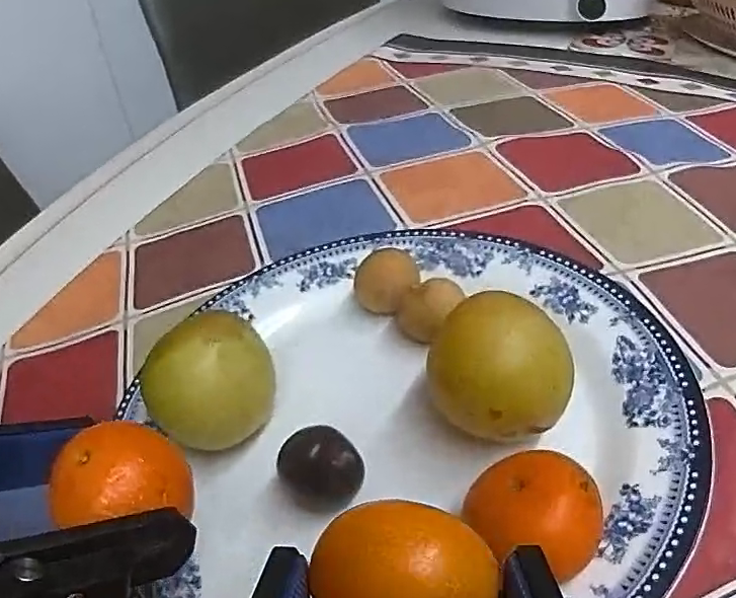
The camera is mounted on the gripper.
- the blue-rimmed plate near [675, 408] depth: 8 in.
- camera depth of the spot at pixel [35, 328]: 12 in.
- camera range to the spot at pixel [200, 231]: 14 in.
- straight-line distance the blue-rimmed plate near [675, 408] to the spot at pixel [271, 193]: 11 in.
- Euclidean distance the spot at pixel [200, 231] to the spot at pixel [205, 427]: 7 in.
